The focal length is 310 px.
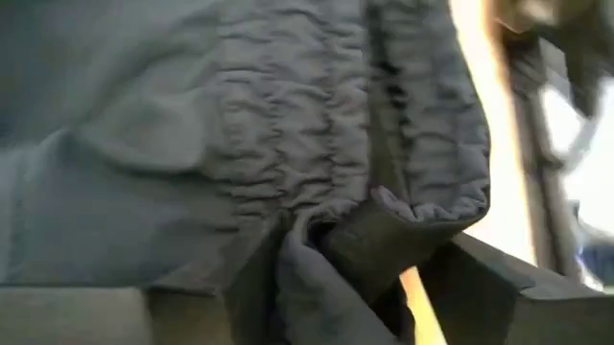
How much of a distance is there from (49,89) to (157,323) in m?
0.141

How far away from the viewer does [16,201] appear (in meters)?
0.121

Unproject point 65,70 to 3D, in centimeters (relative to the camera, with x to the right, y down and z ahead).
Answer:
(-10.4, -4.5, 13.1)

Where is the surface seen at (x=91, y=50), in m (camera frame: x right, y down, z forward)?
(-0.093, -0.054, 0.131)

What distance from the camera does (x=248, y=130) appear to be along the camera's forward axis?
114 millimetres

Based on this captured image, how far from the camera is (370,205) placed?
86 mm

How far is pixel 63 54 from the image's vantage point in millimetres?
132

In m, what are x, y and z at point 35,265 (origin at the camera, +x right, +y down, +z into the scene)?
(-0.104, 0.034, 0.116)

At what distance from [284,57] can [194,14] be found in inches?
1.66

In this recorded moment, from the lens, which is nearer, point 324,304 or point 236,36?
point 324,304

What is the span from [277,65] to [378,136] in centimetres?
4.7

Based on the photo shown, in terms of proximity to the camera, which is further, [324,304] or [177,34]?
[177,34]

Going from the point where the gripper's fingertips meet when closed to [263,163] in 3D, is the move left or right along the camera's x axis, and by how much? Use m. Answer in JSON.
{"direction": "left", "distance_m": 0.027}

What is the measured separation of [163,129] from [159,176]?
1.8 centimetres

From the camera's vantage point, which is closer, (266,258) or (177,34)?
(266,258)

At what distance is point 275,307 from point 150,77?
0.336 feet

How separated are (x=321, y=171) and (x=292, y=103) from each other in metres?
0.028

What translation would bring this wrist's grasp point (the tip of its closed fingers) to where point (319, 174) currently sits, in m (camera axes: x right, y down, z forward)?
(-0.006, -0.020, 0.000)

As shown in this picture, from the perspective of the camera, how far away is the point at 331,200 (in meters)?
0.107

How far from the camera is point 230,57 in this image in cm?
12.2

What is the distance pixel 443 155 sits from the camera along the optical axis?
10.8 centimetres

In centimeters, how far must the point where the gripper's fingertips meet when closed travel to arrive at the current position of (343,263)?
2.4

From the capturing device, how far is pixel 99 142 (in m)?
0.120

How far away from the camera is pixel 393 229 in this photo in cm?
8.1
